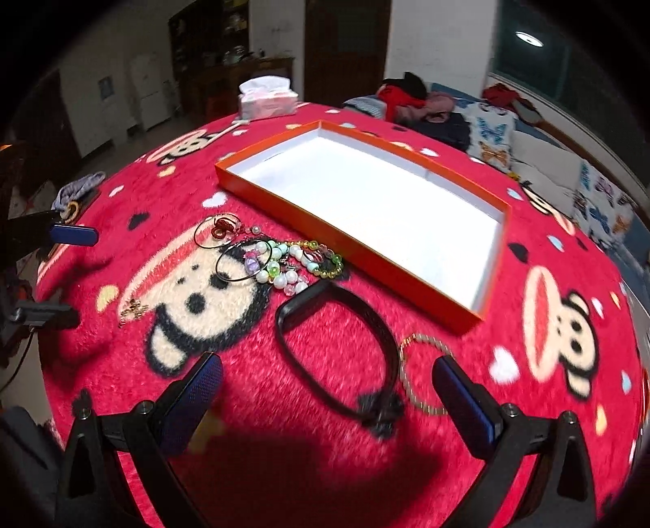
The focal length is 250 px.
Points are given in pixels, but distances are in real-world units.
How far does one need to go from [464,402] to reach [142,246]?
11.38 inches

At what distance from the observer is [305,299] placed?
0.503 ft

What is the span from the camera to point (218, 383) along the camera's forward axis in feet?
0.35

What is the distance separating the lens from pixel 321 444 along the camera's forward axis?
12.0 centimetres

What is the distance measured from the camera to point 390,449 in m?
0.12

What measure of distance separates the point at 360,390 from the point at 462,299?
0.378 feet

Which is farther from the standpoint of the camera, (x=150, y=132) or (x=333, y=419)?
(x=150, y=132)

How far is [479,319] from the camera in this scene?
0.473ft

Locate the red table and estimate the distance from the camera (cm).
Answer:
[284,446], 11.8 cm

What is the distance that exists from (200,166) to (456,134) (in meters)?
1.36

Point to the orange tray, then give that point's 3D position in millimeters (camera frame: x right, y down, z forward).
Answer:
[406,276], at (55, -3, 166)

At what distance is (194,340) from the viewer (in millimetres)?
155

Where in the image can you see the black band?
(336,345)

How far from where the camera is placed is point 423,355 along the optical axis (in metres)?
0.16

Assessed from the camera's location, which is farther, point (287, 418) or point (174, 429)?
point (287, 418)

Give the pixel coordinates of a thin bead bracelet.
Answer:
(427, 373)

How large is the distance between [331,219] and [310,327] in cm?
11.2

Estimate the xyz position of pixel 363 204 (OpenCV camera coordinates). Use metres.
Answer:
(0.039, -0.080, 0.250)

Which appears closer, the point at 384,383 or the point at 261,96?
the point at 384,383

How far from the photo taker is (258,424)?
12.5cm

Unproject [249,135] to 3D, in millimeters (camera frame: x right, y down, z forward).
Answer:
(-138, -263, 381)
